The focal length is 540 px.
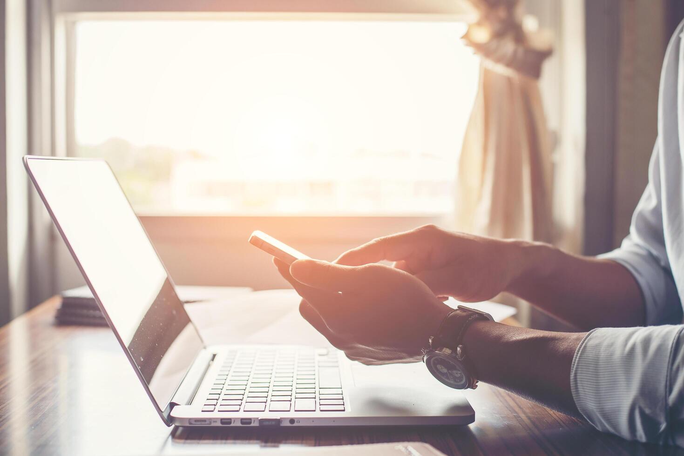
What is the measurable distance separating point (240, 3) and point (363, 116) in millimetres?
453

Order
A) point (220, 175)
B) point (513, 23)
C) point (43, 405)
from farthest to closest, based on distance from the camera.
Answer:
1. point (220, 175)
2. point (513, 23)
3. point (43, 405)

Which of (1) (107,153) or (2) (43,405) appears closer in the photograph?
(2) (43,405)

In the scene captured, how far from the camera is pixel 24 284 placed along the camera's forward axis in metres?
1.42

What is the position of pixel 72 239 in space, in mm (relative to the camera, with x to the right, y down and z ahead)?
(-243, 10, 485)

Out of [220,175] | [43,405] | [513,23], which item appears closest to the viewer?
[43,405]

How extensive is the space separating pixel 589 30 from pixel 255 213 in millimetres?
978

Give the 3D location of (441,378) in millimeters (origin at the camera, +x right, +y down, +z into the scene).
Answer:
(104, 157, 561)

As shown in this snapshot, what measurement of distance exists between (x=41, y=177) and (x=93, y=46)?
1.23m

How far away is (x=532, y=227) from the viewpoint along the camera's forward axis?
1.35 metres

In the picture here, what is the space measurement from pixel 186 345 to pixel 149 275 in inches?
3.9

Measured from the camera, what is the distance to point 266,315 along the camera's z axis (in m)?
0.94

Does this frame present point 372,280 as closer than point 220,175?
Yes

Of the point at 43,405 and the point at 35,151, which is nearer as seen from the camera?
the point at 43,405

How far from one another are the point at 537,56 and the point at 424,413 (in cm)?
109

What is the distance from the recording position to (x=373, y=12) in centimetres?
148

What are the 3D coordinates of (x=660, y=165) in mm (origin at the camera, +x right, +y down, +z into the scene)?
(480, -94, 810)

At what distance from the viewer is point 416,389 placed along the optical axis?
0.57m

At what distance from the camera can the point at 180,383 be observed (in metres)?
0.57

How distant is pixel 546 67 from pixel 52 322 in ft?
4.44

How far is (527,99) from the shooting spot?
1.36 m

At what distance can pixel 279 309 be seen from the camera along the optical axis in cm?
97

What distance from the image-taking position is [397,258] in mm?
749
